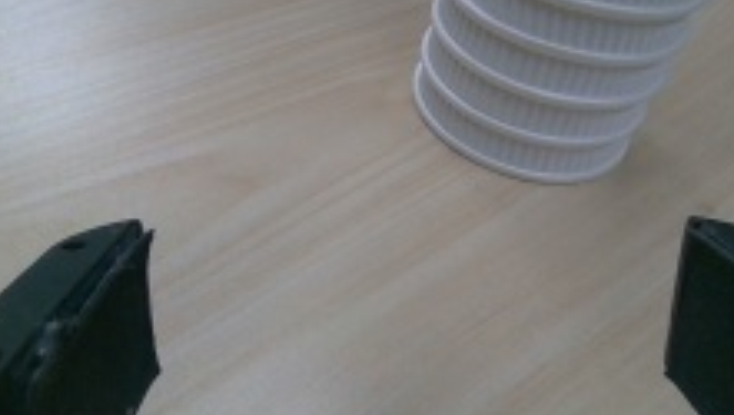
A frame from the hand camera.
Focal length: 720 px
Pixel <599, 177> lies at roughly 24.2 cm from the camera.
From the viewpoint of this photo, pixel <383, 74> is 26.4 cm away.
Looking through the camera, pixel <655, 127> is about 27.0 cm away.
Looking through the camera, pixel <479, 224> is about 21.7 cm away.
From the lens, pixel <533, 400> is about 17.6 cm away.
